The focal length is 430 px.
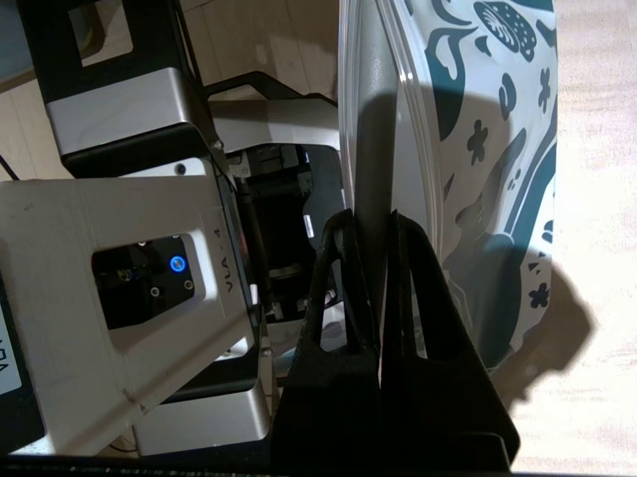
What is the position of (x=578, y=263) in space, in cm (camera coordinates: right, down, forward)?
(13.0, 1.2, 20.8)

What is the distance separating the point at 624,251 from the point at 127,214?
28.1 centimetres

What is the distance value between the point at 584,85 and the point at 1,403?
0.293 m

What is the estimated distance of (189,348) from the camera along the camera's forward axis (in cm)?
31.3

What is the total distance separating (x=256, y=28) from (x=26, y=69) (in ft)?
2.008

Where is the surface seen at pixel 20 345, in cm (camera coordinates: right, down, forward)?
(-12.6, 4.5, 18.5)

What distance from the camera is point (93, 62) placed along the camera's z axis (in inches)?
16.20

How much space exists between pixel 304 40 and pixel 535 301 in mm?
932

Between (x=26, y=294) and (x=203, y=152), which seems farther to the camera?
(x=203, y=152)

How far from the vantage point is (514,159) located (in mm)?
135

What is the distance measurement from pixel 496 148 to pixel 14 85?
1.414m

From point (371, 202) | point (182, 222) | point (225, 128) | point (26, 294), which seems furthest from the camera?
point (225, 128)

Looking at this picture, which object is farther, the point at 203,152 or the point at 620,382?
the point at 203,152

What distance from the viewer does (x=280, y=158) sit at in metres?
0.792

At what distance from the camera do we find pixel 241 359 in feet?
1.400

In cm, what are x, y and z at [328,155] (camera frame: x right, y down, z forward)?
(1.7, -14.5, 74.5)

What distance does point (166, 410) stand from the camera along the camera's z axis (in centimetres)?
43.0

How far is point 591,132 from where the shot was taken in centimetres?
20.0

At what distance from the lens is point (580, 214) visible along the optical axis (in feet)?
0.672

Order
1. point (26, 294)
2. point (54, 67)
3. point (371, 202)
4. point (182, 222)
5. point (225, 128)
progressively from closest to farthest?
point (371, 202) → point (26, 294) → point (182, 222) → point (54, 67) → point (225, 128)

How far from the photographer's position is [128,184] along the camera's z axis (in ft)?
0.933

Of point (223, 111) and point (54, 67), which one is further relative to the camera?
point (223, 111)

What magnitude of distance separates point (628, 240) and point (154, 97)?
38.1 cm
